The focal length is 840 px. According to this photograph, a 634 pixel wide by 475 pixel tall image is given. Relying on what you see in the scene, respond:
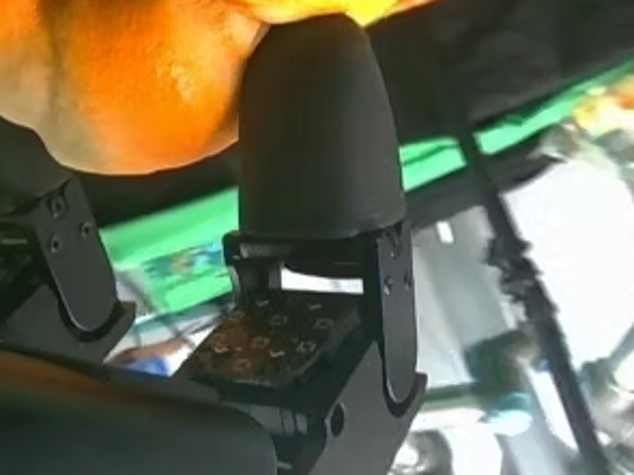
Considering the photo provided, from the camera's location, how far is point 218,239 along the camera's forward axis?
3.233 feet

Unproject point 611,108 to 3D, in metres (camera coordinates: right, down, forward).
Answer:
(0.344, -0.152, 0.978)

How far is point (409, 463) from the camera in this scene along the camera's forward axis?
5.928ft

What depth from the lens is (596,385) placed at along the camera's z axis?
1.743 meters

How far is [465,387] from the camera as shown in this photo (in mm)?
1558

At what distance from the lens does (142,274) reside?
0.934 meters

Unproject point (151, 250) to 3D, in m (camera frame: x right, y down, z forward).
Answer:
(-0.173, 0.013, 0.864)

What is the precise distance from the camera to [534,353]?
1.572m

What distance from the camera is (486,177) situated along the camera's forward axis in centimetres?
90.7

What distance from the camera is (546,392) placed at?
1680 millimetres

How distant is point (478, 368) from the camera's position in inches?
62.25
